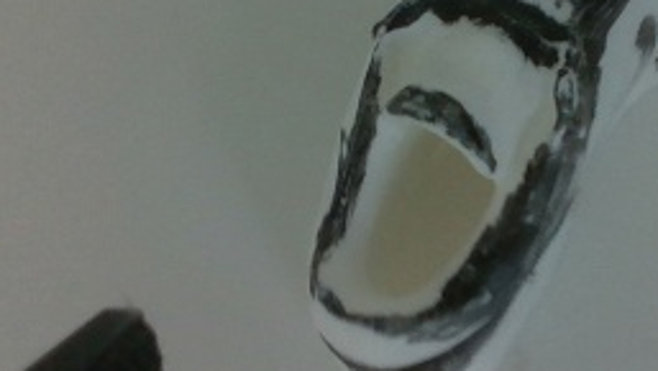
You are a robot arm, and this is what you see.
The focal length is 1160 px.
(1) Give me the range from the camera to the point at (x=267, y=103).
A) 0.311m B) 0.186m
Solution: A)
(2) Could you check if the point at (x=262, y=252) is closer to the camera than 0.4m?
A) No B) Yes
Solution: B)
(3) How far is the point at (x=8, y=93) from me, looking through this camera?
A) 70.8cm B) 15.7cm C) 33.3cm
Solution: C)
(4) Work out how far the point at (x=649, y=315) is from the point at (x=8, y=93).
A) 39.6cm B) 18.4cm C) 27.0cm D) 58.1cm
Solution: B)
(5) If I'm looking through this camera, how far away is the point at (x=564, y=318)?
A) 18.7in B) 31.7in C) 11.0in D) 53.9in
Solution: C)
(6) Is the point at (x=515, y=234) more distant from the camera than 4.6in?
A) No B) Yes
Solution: B)
